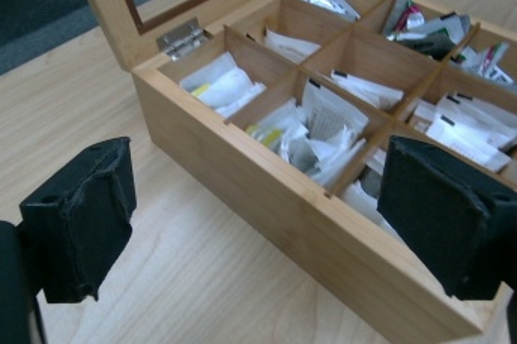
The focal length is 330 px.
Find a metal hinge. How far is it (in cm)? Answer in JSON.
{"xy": [185, 38], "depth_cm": 23.5}
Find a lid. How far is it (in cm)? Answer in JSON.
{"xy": [133, 24], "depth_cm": 20.8}
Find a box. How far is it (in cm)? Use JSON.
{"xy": [356, 259], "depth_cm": 15.9}
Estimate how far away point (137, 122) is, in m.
0.29
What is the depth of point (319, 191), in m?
0.16
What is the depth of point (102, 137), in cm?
27.7
